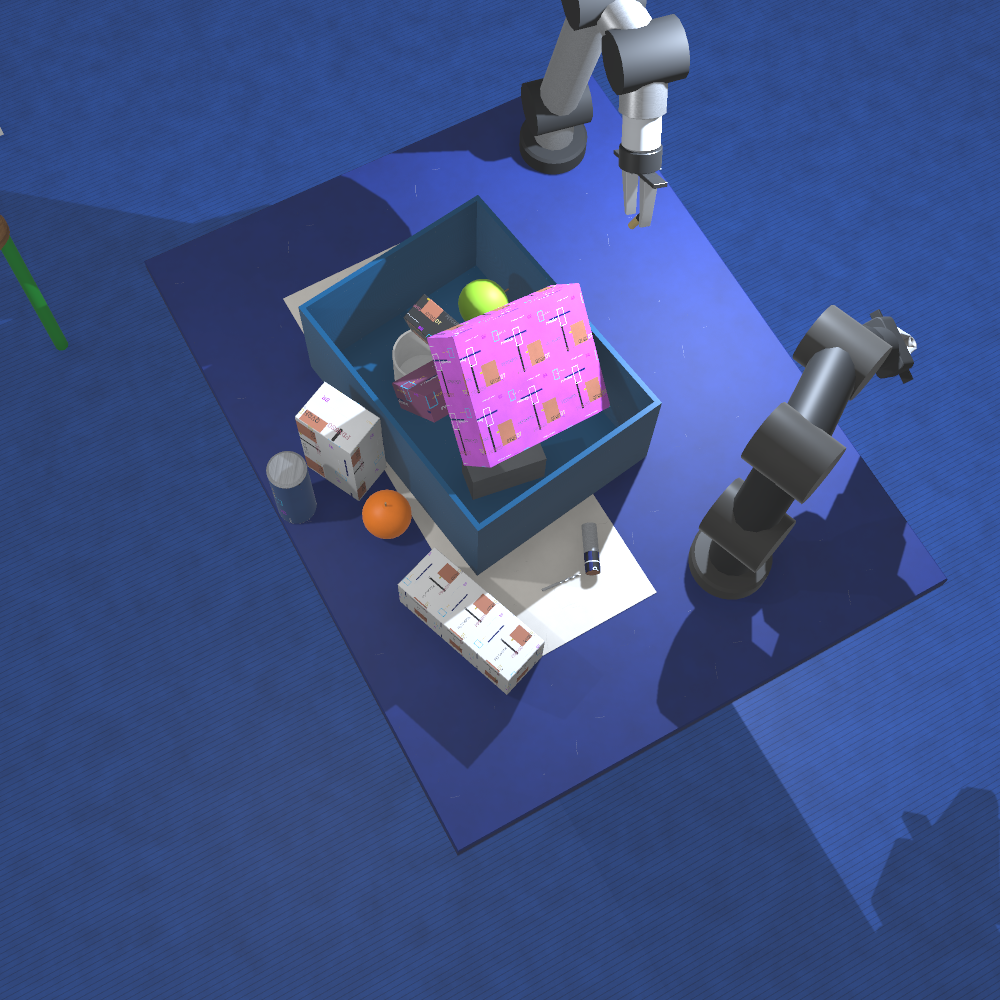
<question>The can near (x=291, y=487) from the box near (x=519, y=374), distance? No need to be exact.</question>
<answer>0.3m.</answer>
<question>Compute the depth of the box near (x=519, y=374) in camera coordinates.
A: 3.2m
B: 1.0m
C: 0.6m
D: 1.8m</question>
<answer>D</answer>
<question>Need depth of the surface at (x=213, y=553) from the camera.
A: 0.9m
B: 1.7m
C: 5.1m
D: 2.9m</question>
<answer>D</answer>
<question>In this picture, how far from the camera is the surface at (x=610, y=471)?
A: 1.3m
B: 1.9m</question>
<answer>B</answer>
